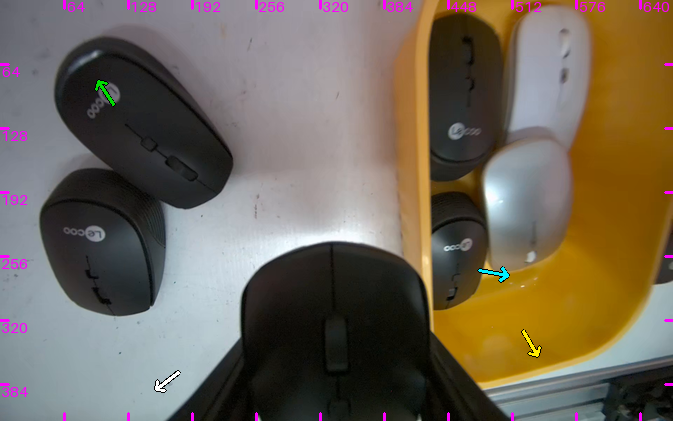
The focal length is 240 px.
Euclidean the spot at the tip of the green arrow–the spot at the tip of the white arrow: 23 centimeters
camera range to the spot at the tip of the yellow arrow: 18 centimeters
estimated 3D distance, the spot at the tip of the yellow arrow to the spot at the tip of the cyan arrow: 6 centimeters
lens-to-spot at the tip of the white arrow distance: 21 centimeters
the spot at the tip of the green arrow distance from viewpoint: 12 centimeters
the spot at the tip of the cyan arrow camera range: 22 centimeters
